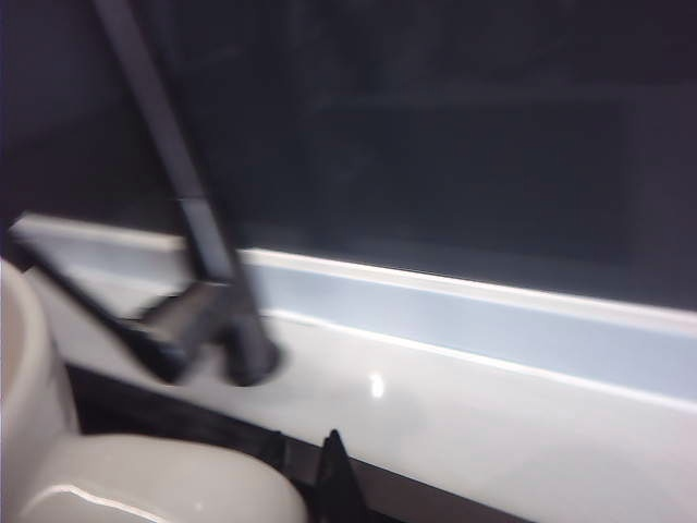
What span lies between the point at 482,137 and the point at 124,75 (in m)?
0.199

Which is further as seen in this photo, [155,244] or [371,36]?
[155,244]

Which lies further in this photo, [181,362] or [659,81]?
[181,362]

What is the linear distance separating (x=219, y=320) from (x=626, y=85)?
260 millimetres

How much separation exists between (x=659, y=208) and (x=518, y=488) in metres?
0.170

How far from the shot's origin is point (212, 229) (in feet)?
1.005

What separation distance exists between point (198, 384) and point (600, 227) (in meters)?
0.291

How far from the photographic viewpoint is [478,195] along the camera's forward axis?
313 millimetres

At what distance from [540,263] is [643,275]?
0.057 meters

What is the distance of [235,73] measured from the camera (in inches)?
13.30

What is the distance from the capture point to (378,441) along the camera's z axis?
30.4 centimetres

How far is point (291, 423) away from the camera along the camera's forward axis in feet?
1.062

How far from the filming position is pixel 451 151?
0.305 m

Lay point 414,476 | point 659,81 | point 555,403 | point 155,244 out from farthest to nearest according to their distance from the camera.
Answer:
point 155,244, point 555,403, point 414,476, point 659,81

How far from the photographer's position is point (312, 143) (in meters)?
0.343

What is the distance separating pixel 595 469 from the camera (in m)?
0.272

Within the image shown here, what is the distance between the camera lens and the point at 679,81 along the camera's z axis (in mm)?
239

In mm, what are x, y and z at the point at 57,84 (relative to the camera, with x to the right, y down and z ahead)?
(-245, -144, 409)

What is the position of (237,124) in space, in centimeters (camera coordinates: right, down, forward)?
(-8.5, -9.8, 36.1)

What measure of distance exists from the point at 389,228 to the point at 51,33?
299 millimetres

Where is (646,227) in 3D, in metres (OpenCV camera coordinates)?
(0.164, -0.018, 0.281)

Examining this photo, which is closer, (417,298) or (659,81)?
(659,81)

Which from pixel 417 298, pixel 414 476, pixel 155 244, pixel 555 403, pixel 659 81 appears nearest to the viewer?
pixel 659 81
